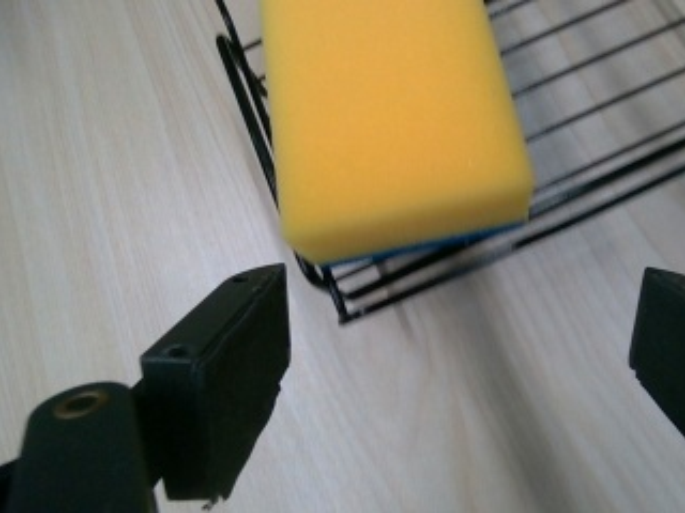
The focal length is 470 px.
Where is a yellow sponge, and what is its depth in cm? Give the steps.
Location: (403, 172)
Endpoints: (274, 133), (513, 109)
Size in pixels = sqrt((513 - 274)^2 + (133 - 109)^2) = 240 px
Physical size: about 7.0 cm
Depth = focal length * physical size / size in pixels = 470 * 7.0 / 240 = 13.7 cm
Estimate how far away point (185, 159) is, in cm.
21.6
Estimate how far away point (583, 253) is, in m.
0.182
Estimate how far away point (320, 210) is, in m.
0.128
